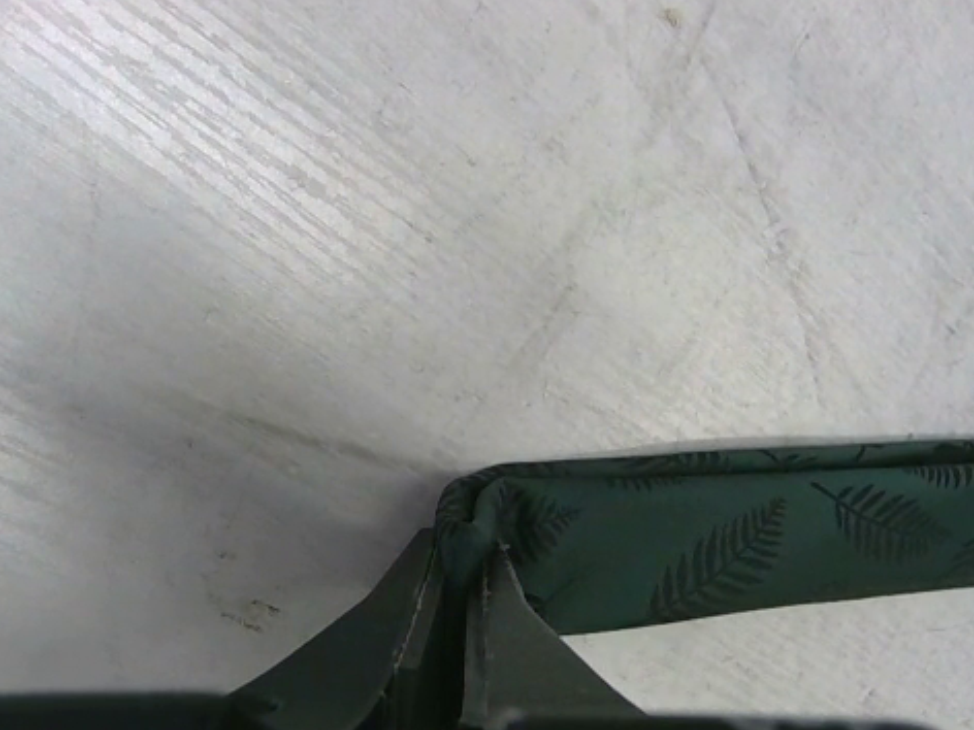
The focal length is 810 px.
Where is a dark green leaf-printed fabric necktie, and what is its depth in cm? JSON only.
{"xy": [659, 539], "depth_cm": 16.8}
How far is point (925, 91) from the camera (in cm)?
17.2
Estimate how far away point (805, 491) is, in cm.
18.0
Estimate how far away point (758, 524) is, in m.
0.18
